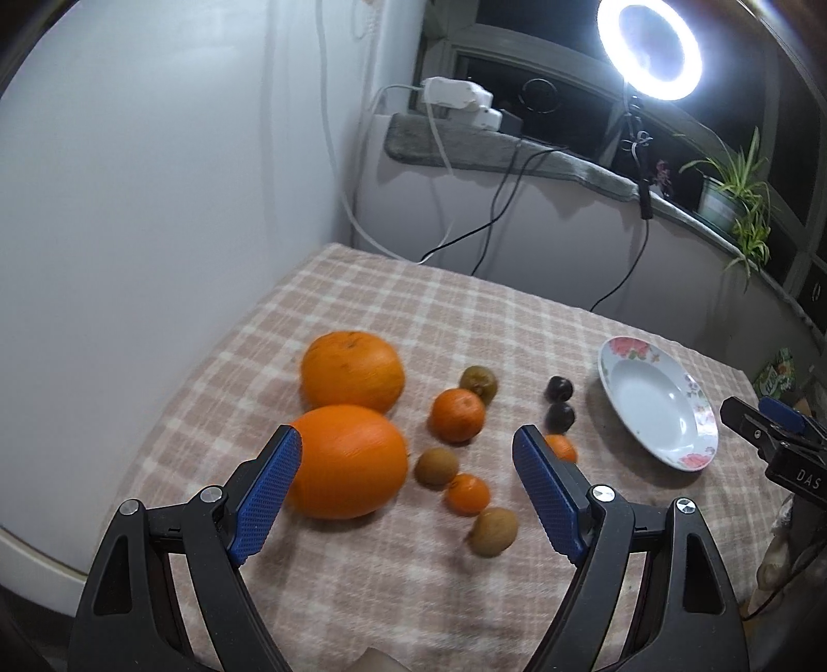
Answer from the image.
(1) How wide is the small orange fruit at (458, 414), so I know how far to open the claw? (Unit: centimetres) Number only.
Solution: 3.8
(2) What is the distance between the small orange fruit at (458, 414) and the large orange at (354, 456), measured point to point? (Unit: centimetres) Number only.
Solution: 8.7
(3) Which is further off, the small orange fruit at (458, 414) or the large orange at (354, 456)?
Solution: small orange fruit
